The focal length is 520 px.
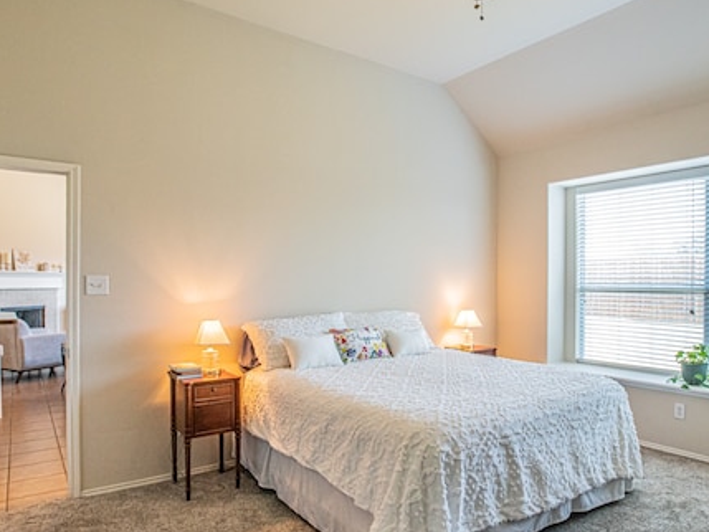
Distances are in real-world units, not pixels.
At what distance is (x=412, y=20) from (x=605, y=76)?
5.09ft

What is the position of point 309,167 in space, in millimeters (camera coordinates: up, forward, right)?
(760, 4131, -336)

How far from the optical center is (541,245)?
193 inches

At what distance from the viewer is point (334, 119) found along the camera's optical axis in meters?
4.27

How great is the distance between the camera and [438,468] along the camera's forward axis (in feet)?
6.72

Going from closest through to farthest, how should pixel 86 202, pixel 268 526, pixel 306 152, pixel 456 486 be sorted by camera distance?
pixel 456 486 < pixel 268 526 < pixel 86 202 < pixel 306 152

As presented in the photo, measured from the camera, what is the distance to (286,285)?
401 centimetres

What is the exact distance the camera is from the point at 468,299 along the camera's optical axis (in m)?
5.09

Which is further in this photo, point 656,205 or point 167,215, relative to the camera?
point 656,205

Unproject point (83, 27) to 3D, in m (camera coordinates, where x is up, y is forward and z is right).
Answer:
(1.42, 3.32, -1.61)

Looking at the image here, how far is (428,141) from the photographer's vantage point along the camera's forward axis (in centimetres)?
483

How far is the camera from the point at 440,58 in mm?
4335

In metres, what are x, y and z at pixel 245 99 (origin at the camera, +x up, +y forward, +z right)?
(1.18, 3.86, -0.77)

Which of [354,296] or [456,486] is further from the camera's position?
[354,296]

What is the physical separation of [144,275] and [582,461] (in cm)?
285

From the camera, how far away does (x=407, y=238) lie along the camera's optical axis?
4685 mm

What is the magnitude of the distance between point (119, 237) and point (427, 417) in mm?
2269

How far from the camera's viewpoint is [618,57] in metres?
3.73

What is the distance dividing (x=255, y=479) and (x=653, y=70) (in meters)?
3.98

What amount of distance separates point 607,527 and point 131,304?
3076 millimetres

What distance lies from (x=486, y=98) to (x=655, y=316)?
96.3 inches

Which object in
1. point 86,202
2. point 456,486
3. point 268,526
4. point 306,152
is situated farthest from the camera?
point 306,152
